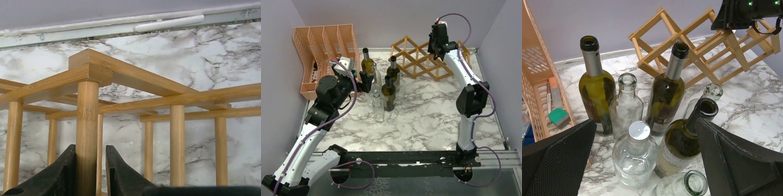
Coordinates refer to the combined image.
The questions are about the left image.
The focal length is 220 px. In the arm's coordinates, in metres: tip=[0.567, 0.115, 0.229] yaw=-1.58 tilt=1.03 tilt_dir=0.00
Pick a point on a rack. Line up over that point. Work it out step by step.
Rack: pixel (87, 116)
Where the gripper would land: (93, 150)
Offset right in the image ~ -0.001 m
Offset up in the image ~ 0.019 m
Image right, in the arm's axes = (cos(yaw), sin(yaw)) = (cos(-1.58), sin(-1.58)) = (-0.009, -1.000)
Image up, in the arm's axes = (-sin(yaw), cos(yaw)) = (1.000, -0.009)
Move = offset right * image right + offset up * image up = -0.001 * (-0.009, -1.000) + 0.019 * (1.000, -0.009) = (0.019, 0.001) m
New position = tip + move = (0.567, 0.115) + (0.019, 0.001) = (0.586, 0.116) m
Distance to move = sqrt(0.019**2 + 0.001**2) = 0.019 m
Lined up already (within 0.02 m)? 0.019 < 0.02, so yes
